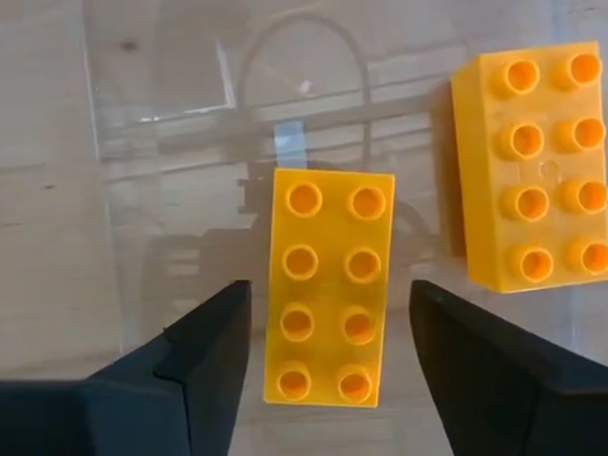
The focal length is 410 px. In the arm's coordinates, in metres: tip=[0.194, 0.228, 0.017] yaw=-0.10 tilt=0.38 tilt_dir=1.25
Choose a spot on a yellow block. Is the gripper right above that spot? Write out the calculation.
Yellow block: pixel (327, 285)
Where the gripper would land: (327, 303)
Gap right in the picture ≈ 0.000 m
Gap up in the picture ≈ 0.005 m
Picture right, in the arm's axes = (cos(yaw), sin(yaw)) = (cos(-0.10), sin(-0.10)) = (0.995, -0.100)
Picture up, in the arm's axes = (-sin(yaw), cos(yaw)) = (0.100, 0.995)
Move = gap right × picture right + gap up × picture up = 0.000 × (0.995, -0.100) + 0.005 × (0.100, 0.995) = (0.001, 0.005) m
Goal = tip + move = (0.194, 0.228) + (0.001, 0.005) = (0.195, 0.233) m
Length of the move = √(0.001² + 0.005²) = 0.005 m
Lined up (within 0.02 m)? 0.005 < 0.02, so yes
